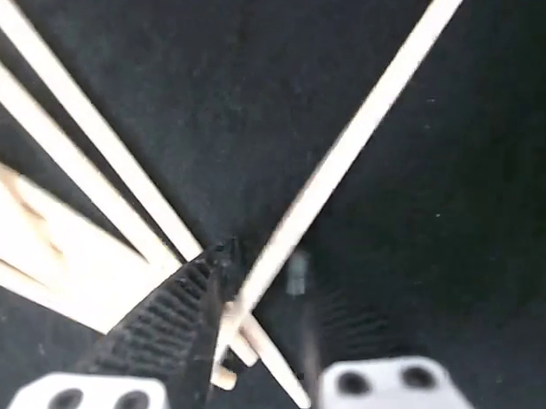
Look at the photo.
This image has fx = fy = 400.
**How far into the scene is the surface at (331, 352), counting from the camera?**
The surface at (331, 352) is at a depth of 8.8 cm.

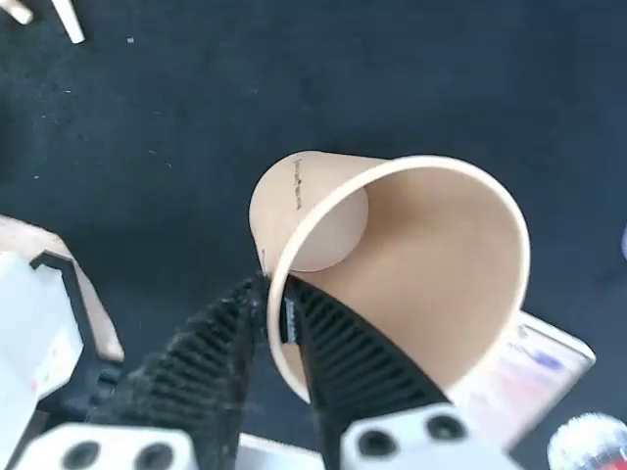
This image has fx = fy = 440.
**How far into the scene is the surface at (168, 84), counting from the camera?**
The surface at (168, 84) is at a depth of 19.8 cm.

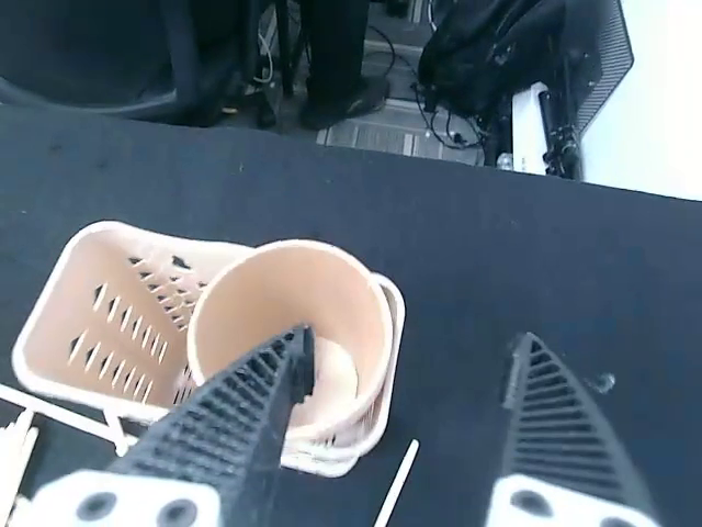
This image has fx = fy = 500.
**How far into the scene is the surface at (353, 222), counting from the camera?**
The surface at (353, 222) is at a depth of 39.4 cm.

